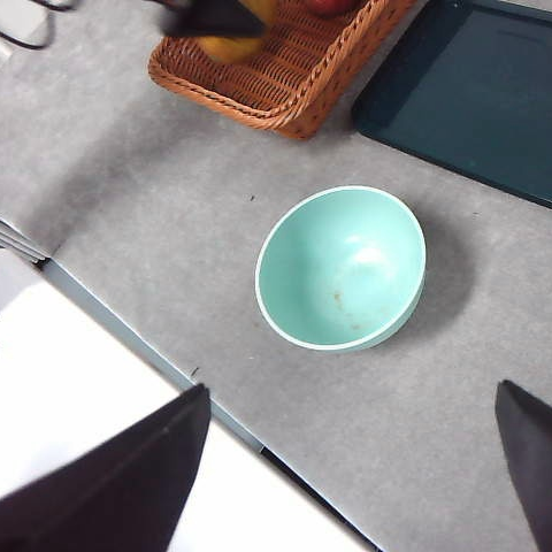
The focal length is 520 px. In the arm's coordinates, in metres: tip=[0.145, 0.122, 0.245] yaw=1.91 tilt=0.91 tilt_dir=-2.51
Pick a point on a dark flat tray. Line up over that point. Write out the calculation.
Dark flat tray: pixel (528, 104)
Where the gripper would land: (482, 491)
Gap right in the picture ≈ 0.068 m
Gap up in the picture ≈ 0.278 m
Picture right, in the arm's axes = (cos(yaw), sin(yaw)) = (cos(1.91), sin(1.91)) = (-0.333, 0.943)
Picture up, in the arm's axes = (-sin(yaw), cos(yaw)) = (-0.943, -0.333)
Move = gap right × picture right + gap up × picture up = 0.068 × (-0.333, 0.943) + 0.278 × (-0.943, -0.333) = (-0.285, -0.028) m
Target = tip + move = (0.145, 0.122) + (-0.285, -0.028) = (-0.140, 0.094) m
Length of the move = √((-0.285)² + (-0.028)²) = 0.286 m
Lined up already (within 0.02 m)? 0.286 ≥ 0.02, so no
